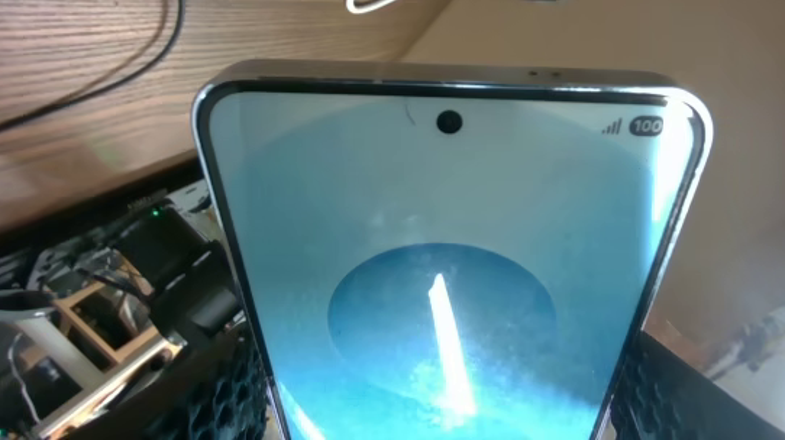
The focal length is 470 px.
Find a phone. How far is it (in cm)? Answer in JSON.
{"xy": [451, 200], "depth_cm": 6.9}
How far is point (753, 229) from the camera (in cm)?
77.0
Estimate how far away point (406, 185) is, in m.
0.068
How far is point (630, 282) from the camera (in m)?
0.076
